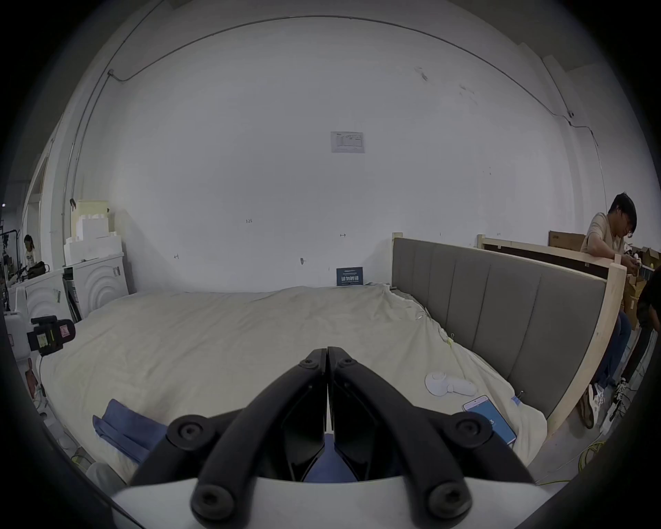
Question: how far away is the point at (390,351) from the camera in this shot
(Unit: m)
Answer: 0.532

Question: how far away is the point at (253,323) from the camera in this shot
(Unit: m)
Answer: 0.755

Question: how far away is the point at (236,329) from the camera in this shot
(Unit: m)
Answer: 0.695

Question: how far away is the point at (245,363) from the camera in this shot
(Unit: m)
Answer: 0.501

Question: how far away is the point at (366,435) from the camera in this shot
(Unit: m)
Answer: 0.061

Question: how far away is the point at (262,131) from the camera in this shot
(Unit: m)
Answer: 1.076

